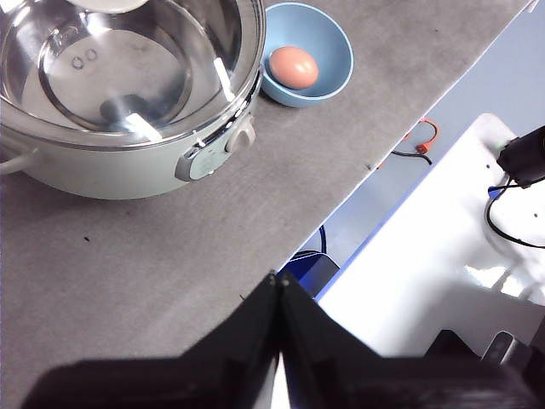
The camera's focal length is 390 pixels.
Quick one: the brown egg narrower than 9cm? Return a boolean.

True

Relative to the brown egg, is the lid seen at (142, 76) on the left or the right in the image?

Left

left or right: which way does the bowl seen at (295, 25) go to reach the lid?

Left

